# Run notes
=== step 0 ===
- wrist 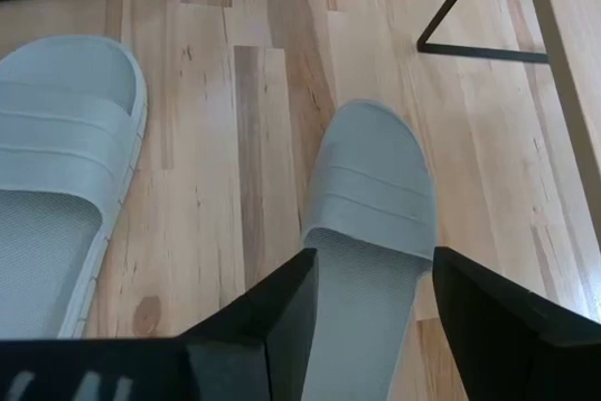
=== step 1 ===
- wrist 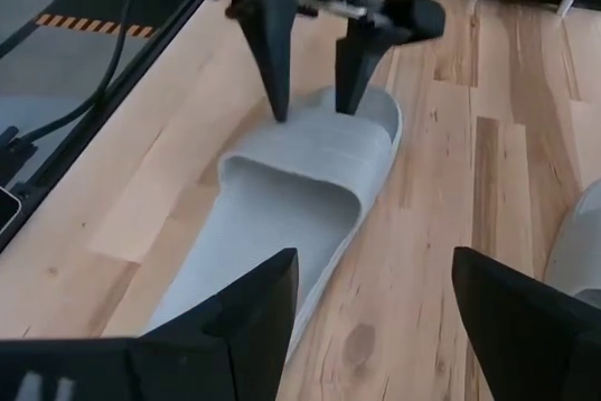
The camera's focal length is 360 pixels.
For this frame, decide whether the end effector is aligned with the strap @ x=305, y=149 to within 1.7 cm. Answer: No.
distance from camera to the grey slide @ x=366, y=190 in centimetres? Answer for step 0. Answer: The depth is 25.2 cm.
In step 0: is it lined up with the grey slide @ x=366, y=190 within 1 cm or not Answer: No.
